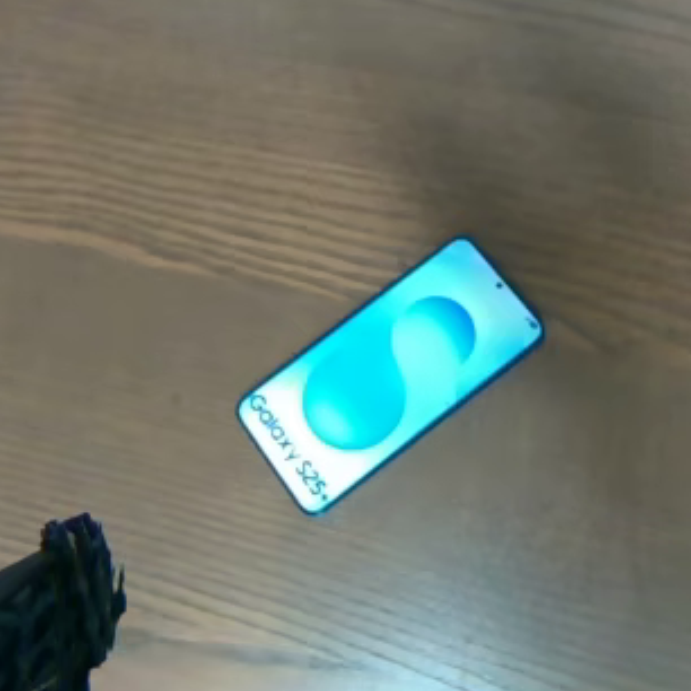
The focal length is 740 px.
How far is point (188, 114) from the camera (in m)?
0.45
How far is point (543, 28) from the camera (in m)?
0.45
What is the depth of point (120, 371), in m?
0.41
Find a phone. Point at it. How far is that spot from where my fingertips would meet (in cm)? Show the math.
Where the fingertips would meet: at (449, 587), depth: about 9.5 cm
Phone: at (385, 375), depth: about 39.1 cm
Forward = object depth - fingertip depth = 39.1 - 9.5 = 29.6 cm
Right of the fingertips: about -3.7 cm
Down from the fingertips: about -0.8 cm
Total distance = sqrt(forward^2 + right^2 + down^2) = sqrt(29.6^2 + (-3.7)^2 + (-0.8)^2) = 29.8 cm
